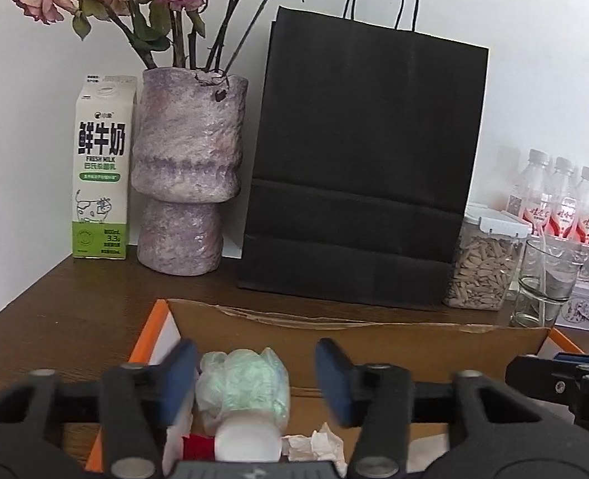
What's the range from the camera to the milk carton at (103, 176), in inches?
18.1 in

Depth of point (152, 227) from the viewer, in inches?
18.6 in

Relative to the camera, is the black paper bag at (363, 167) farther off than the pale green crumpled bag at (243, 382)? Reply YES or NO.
YES

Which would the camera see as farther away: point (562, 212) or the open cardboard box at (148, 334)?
point (562, 212)

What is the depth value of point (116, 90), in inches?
17.4 in

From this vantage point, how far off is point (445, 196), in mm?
459 mm

